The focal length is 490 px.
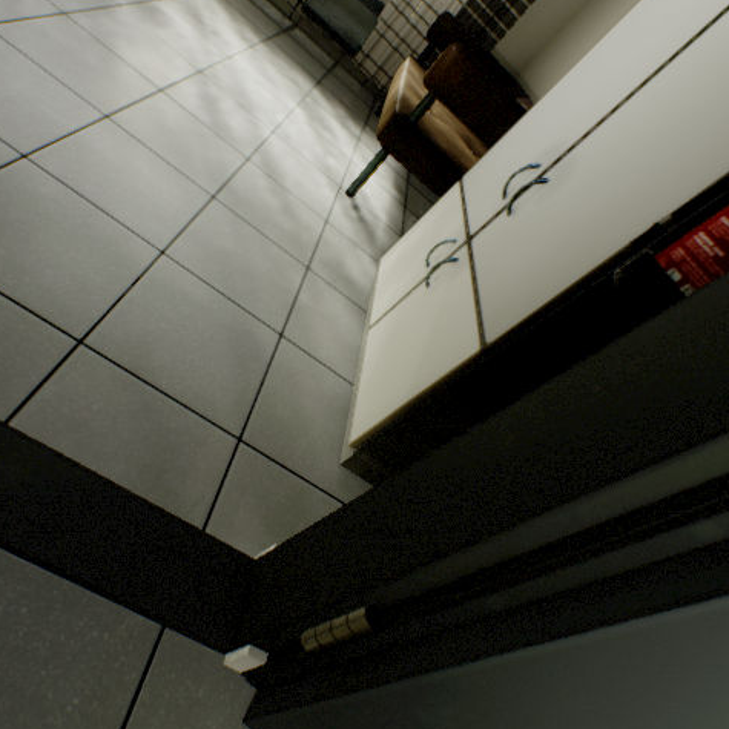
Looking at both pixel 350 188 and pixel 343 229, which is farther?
pixel 350 188

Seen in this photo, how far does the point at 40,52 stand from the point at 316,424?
1795 millimetres

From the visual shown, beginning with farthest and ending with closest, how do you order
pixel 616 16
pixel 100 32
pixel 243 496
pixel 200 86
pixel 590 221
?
pixel 616 16, pixel 200 86, pixel 100 32, pixel 243 496, pixel 590 221

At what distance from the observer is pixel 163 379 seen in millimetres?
1332

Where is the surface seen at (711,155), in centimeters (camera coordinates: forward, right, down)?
(98, 67, -41)

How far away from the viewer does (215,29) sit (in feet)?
10.0

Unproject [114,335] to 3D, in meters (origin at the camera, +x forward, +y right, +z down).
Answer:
(1.30, -0.69, -0.08)

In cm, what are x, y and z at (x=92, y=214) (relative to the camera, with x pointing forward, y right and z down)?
(148, -88, -49)

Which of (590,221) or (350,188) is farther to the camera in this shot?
(350,188)

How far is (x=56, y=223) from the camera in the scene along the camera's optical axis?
4.48 ft

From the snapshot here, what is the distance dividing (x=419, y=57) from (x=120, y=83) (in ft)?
9.69

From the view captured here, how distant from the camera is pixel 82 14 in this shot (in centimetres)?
209

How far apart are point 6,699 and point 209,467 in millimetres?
589

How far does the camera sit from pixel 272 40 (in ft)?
12.1

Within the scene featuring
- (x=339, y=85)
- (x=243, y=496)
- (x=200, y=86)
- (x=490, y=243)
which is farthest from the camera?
(x=339, y=85)

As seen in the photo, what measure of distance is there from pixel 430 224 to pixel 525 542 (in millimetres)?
1656

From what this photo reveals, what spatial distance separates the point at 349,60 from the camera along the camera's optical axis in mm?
4588

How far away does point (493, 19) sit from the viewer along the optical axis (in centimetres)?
421

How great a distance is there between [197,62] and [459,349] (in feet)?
7.94

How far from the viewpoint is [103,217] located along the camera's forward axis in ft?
4.94

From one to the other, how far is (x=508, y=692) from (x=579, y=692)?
9cm

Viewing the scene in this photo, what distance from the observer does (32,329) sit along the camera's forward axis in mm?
1152

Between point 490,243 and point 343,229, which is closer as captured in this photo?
point 490,243
